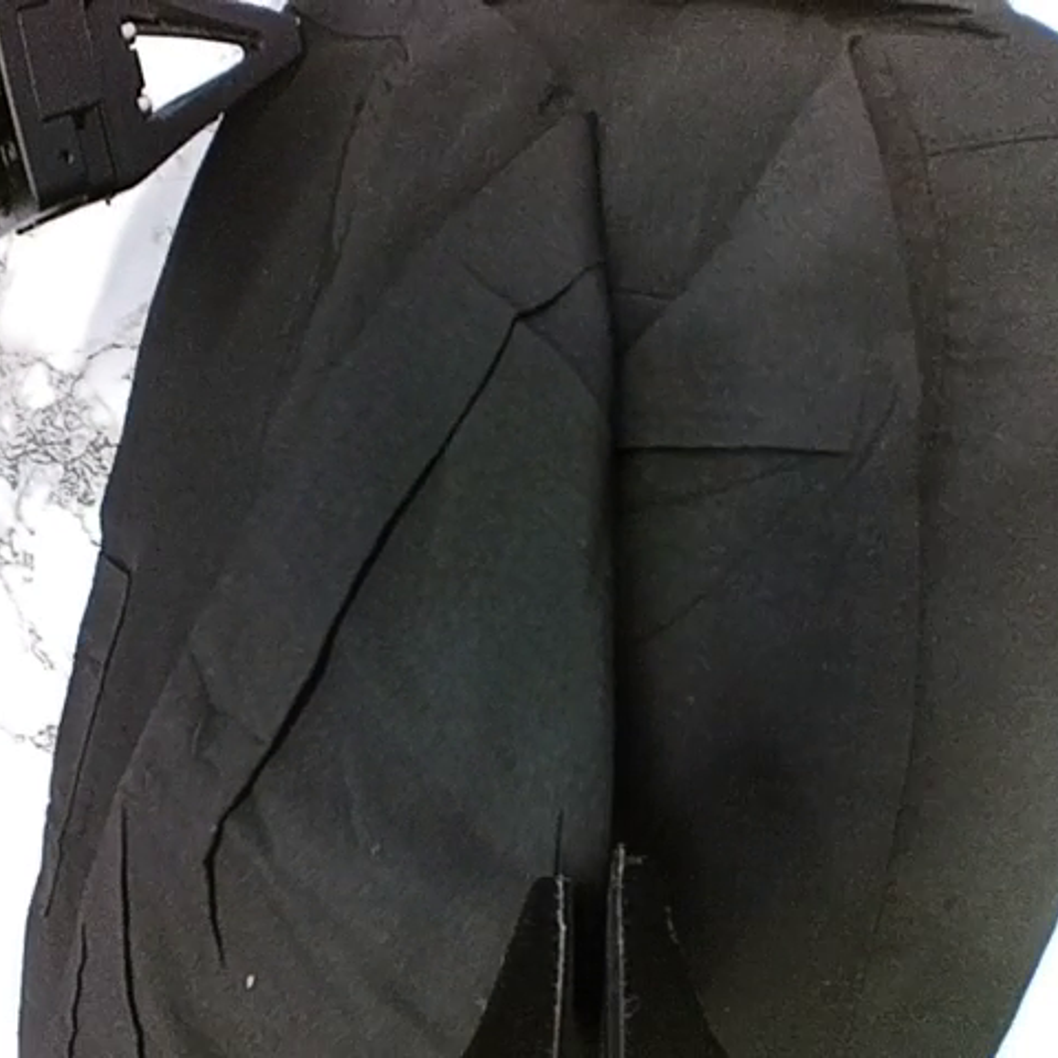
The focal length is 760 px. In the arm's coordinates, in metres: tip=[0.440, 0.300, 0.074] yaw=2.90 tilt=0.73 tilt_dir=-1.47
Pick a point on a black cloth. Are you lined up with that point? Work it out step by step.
Black cloth: pixel (638, 457)
Going straight down, the gripper lands at: (636, 840)
Offset right in the image ≈ 0.002 m
Offset up in the image ≈ 0.080 m
Image right, in the arm's axes = (cos(yaw), sin(yaw)) = (cos(2.90), sin(2.90)) = (-0.971, 0.239)
Image up, in the arm's axes = (-sin(yaw), cos(yaw)) = (-0.239, -0.971)
Move = offset right * image right + offset up * image up = 0.002 * (-0.971, 0.239) + 0.080 * (-0.239, -0.971) = (-0.021, -0.077) m
New position = tip + move = (0.440, 0.300) + (-0.021, -0.077) = (0.419, 0.223) m
Length of the move = sqrt((-0.021)^2 + (-0.077)^2) = 0.080 m
Lined up (within 0.02 m)? 0.080 >= 0.02, so no
